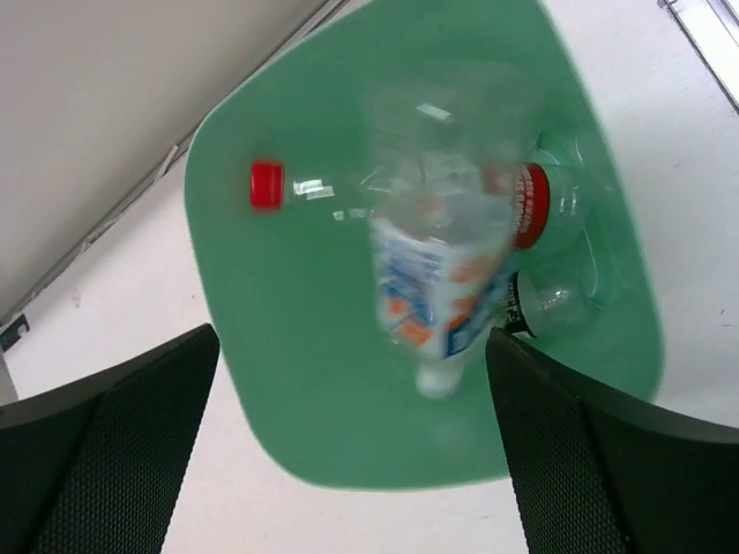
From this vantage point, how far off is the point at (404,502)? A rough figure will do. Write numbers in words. fifty centimetres
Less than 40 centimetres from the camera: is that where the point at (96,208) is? no
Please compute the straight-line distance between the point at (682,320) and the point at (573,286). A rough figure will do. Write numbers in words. nine centimetres
